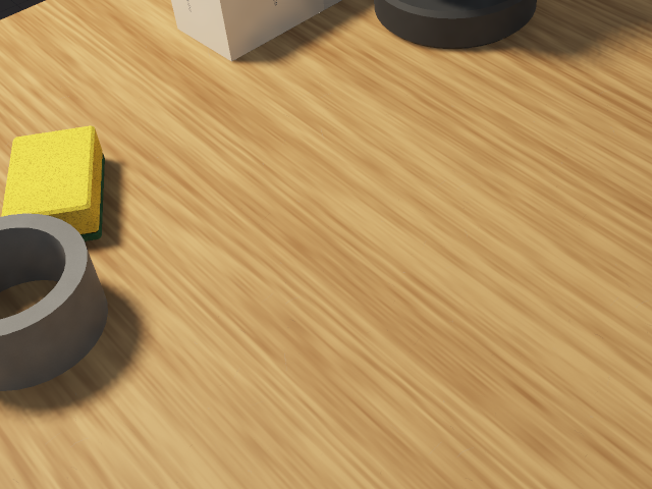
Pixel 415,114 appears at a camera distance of 71.5 cm.
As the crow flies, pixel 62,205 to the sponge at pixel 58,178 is 2.8 cm.
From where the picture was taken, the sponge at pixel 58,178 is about 65.0 cm away.
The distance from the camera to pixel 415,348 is 55.7 cm.
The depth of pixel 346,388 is 54.2 cm.
